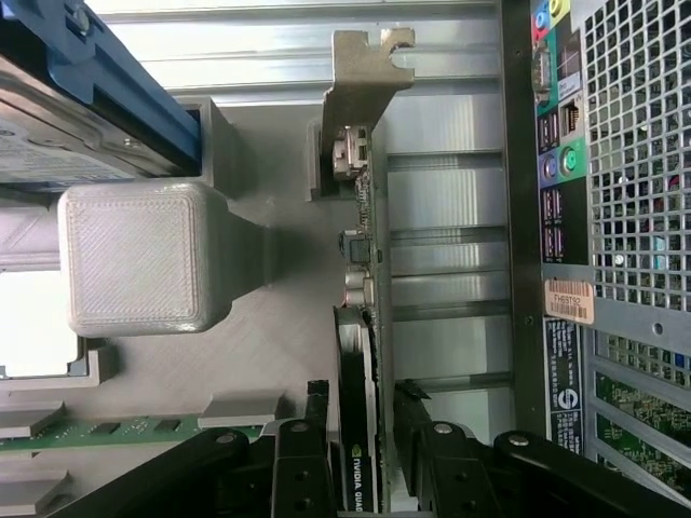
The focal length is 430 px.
Which is closer to where the photo was taken from, point column 143, row 300 or the gpu at pixel column 356, row 344? Format: JSON
Answer: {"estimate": "point column 143, row 300"}
Which is closer to where the photo was taken from, point column 197, row 82 or point column 360, row 416? Format: JSON
Answer: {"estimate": "point column 360, row 416"}
Which is closer to where the photo was taken from, point column 483, row 427 or point column 605, row 404? Format: JSON
Answer: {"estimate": "point column 605, row 404"}
